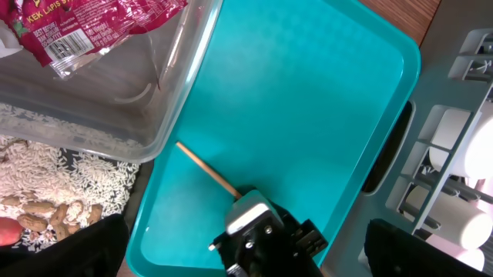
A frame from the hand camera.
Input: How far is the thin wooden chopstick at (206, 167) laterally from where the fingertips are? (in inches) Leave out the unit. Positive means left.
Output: 2.0
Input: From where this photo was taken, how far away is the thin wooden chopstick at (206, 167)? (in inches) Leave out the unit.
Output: 12.1
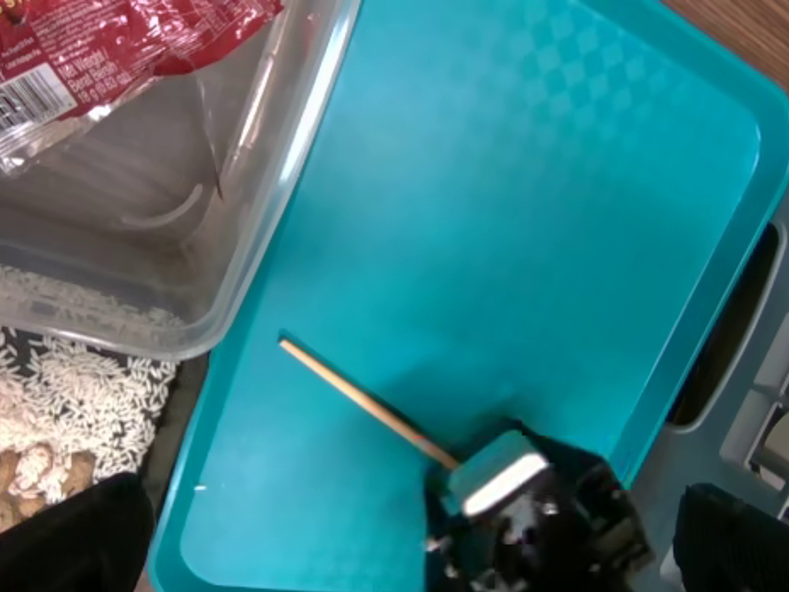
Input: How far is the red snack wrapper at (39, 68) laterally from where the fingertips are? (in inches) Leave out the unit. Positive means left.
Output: 5.4
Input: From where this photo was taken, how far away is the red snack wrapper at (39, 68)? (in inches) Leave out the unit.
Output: 7.9
